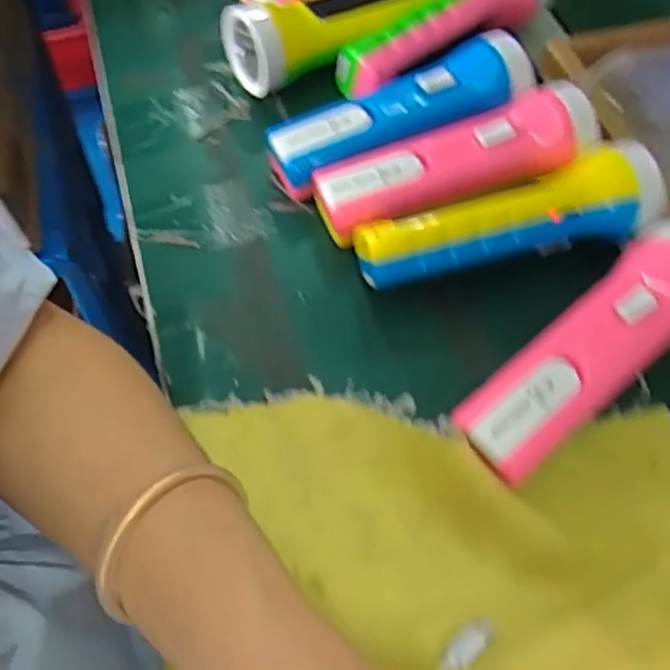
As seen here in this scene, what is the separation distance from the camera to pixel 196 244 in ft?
1.25

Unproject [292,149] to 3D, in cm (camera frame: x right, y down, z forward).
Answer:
(-2.4, -10.7, 37.2)

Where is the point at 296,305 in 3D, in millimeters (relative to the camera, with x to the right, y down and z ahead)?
(-21, -16, 358)

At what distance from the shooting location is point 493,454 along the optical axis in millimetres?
289

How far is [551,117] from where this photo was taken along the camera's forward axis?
375mm

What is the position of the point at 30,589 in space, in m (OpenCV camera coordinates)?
(-0.152, 0.127, 0.324)

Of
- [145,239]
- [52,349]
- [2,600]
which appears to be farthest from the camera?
[145,239]

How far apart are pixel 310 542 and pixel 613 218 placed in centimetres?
22.7

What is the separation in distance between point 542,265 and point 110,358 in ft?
0.76

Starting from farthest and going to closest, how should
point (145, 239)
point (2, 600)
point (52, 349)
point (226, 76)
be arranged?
1. point (226, 76)
2. point (145, 239)
3. point (2, 600)
4. point (52, 349)

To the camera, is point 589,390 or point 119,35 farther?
point 119,35

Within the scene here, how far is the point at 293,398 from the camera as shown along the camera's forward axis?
1.058 feet

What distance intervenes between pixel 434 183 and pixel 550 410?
0.465 ft

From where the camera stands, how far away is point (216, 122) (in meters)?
0.43

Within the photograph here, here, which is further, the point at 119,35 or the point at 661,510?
the point at 119,35

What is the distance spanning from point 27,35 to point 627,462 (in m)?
0.78

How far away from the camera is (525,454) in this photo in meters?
0.29

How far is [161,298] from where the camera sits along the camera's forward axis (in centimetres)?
36.1

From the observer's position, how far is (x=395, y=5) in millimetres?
431

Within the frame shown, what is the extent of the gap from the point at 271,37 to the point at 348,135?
0.296 ft

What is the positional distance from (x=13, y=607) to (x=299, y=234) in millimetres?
244

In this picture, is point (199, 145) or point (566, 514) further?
point (199, 145)

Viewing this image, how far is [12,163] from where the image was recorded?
56.9 centimetres
